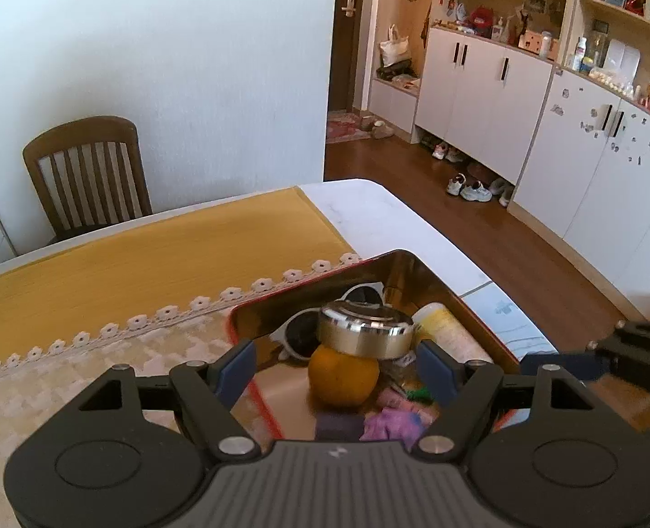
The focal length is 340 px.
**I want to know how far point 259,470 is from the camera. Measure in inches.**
Roughly 2.0in.

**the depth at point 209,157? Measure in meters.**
The depth is 1.084m.

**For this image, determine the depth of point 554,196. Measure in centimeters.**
Maybe 153.6cm.

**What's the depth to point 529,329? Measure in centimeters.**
The camera is 32.9cm from point 529,329.

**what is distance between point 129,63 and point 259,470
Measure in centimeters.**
My estimate is 108.9cm.

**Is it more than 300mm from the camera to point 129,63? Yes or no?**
Yes.

